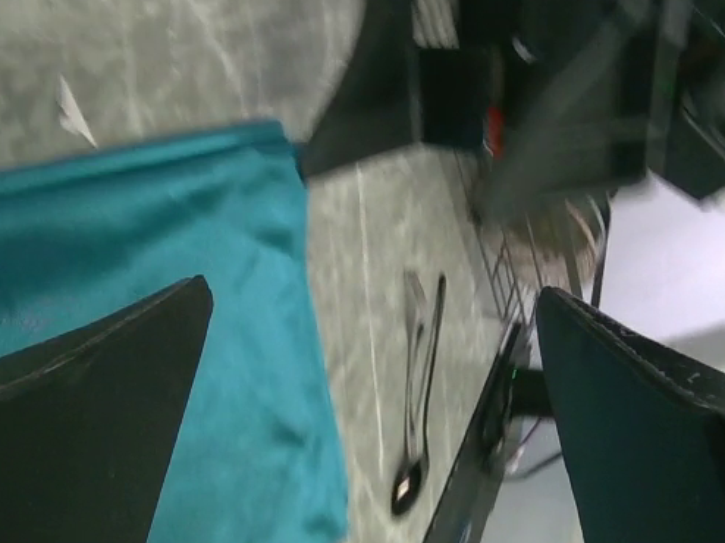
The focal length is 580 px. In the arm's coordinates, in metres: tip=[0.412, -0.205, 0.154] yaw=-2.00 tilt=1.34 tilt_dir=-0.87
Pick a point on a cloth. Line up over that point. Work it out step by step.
Cloth: at (40, 250)
Where the gripper would land: (68, 306)
Offset right in the image ≈ -0.017 m
Offset up in the image ≈ 0.018 m
Image right, in the arm's axes = (cos(yaw), sin(yaw)) = (cos(-2.00), sin(-2.00)) = (-0.416, -0.909)
Image up, in the arm's axes = (-sin(yaw), cos(yaw)) = (0.909, -0.416)
Move = offset right × image right + offset up × image up = -0.017 × (-0.416, -0.909) + 0.018 × (0.909, -0.416) = (0.023, 0.008) m
Goal = tip + move = (0.412, -0.205) + (0.023, 0.008) = (0.435, -0.197) m
Distance to move = √(0.023² + 0.008²) = 0.024 m
Lined up before moving (within 0.02 m)? 0.024 ≥ 0.02, so no
